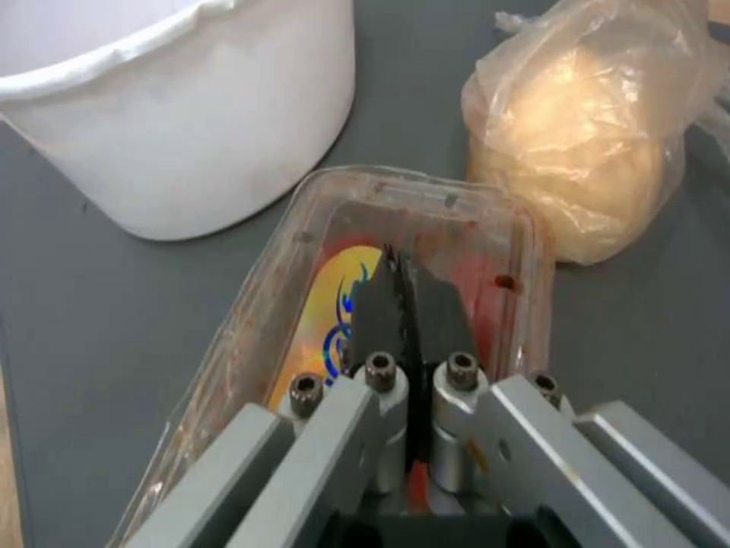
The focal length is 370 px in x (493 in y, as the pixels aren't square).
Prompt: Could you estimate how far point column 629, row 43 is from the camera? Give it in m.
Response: Depth: 0.130 m.

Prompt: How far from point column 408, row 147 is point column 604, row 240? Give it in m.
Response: ~0.109 m

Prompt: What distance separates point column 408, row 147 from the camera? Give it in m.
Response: Its depth is about 0.215 m.

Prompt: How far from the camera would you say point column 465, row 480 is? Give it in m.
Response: Estimated at 0.093 m.

